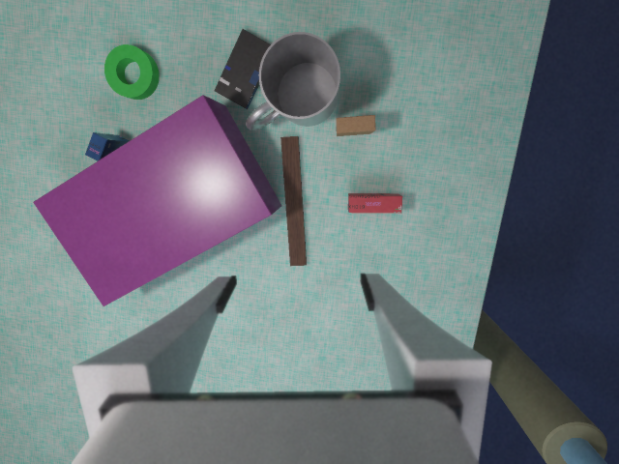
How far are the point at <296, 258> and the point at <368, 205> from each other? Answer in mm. 127mm
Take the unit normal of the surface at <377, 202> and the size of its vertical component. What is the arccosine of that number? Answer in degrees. 0 deg
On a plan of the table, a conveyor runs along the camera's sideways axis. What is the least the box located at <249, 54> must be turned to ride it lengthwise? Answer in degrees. 61 deg
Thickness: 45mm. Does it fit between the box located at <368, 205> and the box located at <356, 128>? Yes
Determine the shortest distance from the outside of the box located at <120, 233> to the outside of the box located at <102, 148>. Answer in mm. 8mm
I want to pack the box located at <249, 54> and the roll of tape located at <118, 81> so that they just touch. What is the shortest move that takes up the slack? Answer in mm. 79mm
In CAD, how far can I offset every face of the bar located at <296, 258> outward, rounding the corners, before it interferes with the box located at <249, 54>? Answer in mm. 58mm
